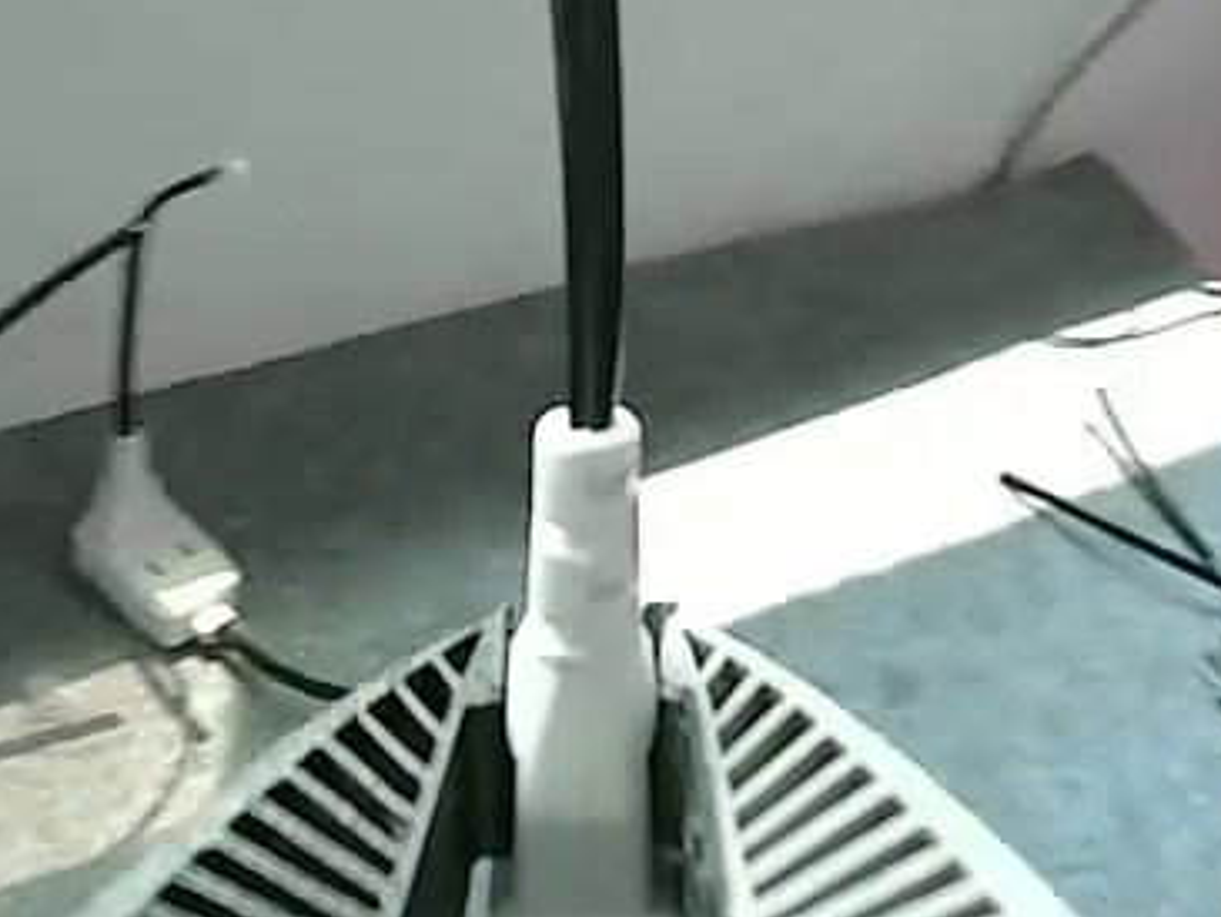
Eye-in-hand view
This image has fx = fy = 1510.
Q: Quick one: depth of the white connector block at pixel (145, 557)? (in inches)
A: Roughly 19.5 in
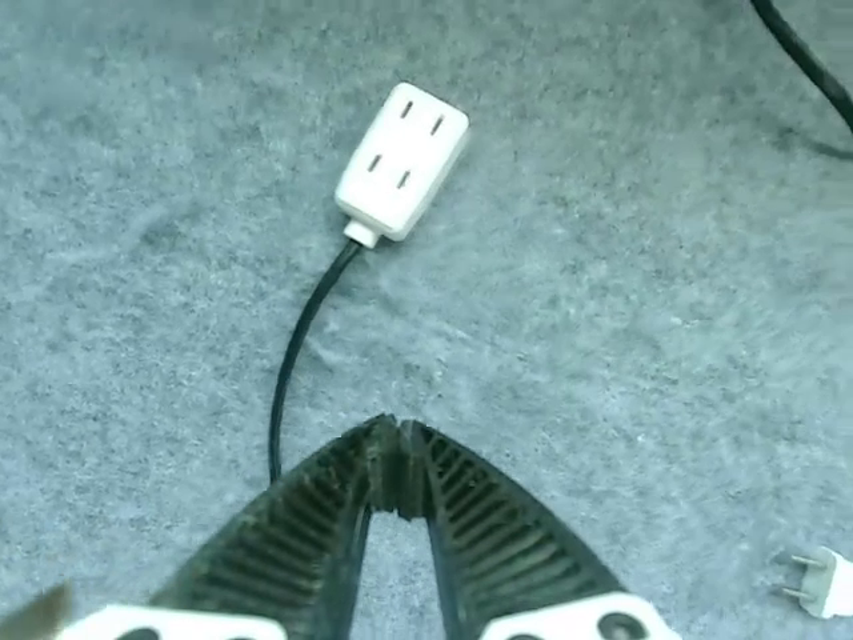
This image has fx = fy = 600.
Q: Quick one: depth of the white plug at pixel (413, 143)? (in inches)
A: Roughly 8.5 in
